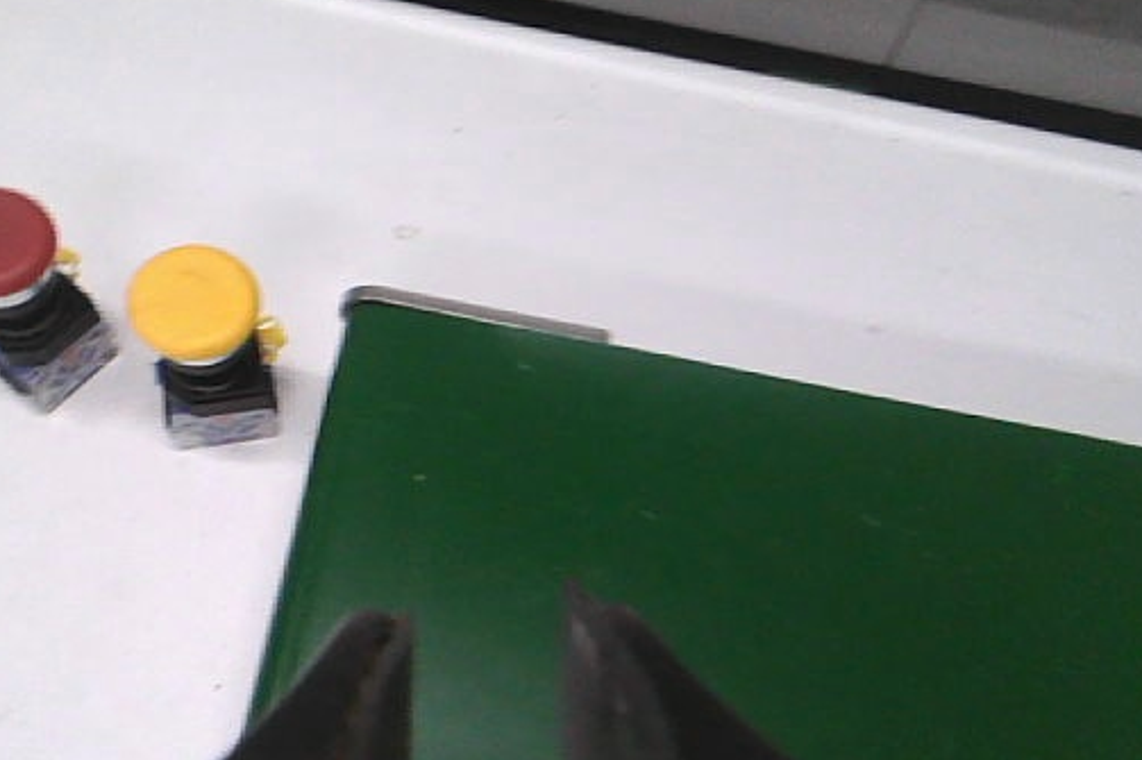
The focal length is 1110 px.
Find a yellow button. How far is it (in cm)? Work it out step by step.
Location: (191, 298)
Edges: (130, 302), (257, 302)
Size in pixels = 257 − 130 = 127 px
Actual size ≈ 3.6 cm
Distance = focal length × actual size / size in pixels = 1110 × 3.6 / 127 = 31.5 cm
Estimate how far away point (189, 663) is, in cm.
35.0
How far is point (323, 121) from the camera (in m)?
0.446
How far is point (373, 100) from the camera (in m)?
0.453
